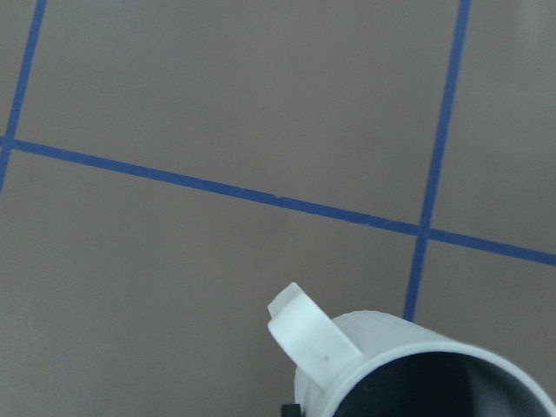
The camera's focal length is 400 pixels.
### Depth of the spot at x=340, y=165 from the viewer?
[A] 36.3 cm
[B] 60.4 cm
[A] 36.3 cm

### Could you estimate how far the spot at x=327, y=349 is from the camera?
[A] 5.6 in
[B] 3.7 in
[A] 5.6 in

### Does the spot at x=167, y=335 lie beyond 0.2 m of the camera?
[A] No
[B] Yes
[B] Yes

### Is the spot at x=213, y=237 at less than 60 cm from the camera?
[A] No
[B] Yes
[B] Yes

